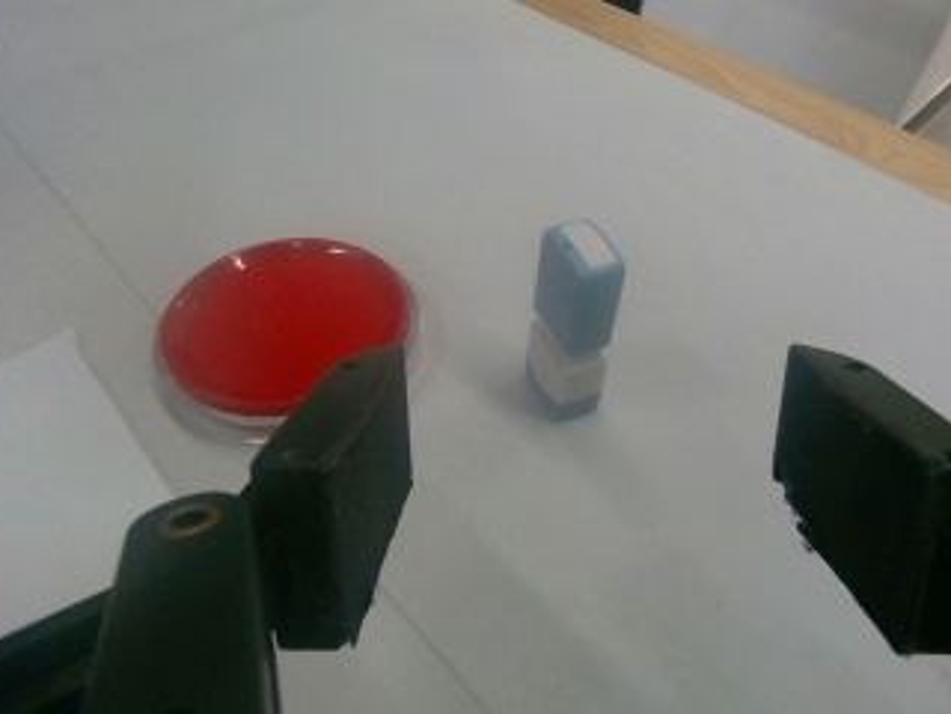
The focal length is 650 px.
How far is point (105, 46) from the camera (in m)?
0.347
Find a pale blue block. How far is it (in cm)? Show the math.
Pixel: (578, 260)
Edges: (570, 355), (587, 222)
Apparent span = √((587 - 570)² + (355 - 222)²) = 134 px
Physical span ≈ 3.6 cm
Distance from the camera = focal length · physical span / apparent span = 650 · 3.6 / 134 = 17.5 cm
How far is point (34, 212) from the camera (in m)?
0.252
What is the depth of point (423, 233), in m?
0.260
